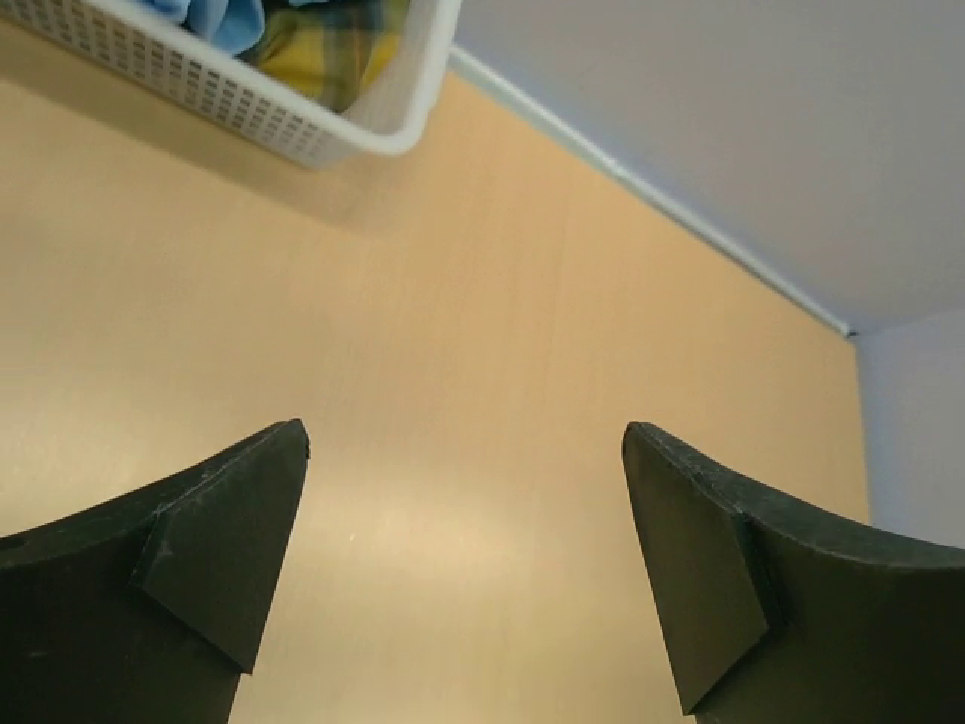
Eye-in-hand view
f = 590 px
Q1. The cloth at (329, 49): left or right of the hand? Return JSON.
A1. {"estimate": "left"}

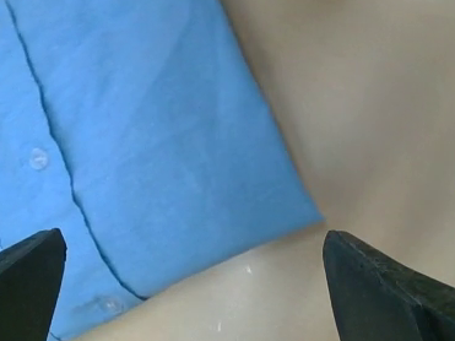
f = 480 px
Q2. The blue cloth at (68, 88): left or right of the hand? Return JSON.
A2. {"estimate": "left"}

